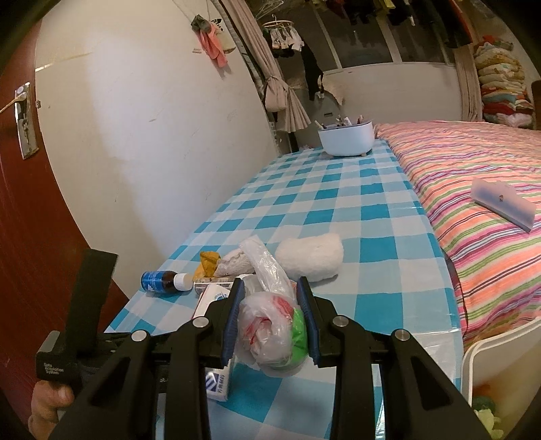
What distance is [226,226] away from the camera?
1.660 feet

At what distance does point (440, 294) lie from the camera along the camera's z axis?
0.17m

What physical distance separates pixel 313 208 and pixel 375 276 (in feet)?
0.78

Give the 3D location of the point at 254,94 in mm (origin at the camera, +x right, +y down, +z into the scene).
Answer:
(-119, -1019, 1320)

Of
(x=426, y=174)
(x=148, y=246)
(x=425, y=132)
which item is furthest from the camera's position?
(x=425, y=132)

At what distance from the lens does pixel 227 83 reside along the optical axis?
3.362 ft

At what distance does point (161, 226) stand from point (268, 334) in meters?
0.69

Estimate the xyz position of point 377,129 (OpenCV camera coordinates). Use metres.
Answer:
(0.649, -0.610, 1.033)

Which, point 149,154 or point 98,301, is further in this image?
point 149,154

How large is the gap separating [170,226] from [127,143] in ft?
1.12

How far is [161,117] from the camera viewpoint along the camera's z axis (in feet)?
2.10

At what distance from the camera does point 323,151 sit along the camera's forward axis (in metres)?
0.87

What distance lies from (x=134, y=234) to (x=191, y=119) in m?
0.56

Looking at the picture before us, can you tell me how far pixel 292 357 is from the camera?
8.8cm

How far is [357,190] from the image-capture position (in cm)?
44.4

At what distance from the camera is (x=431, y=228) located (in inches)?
10.06

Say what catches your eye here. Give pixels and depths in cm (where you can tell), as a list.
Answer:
- clear plastic bag [271, 328]
- striped bed [445, 194]: 31.2 cm
- white tub [345, 139]: 62.9 cm
- white bin [490, 366]

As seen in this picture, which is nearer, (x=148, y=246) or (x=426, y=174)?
(x=426, y=174)
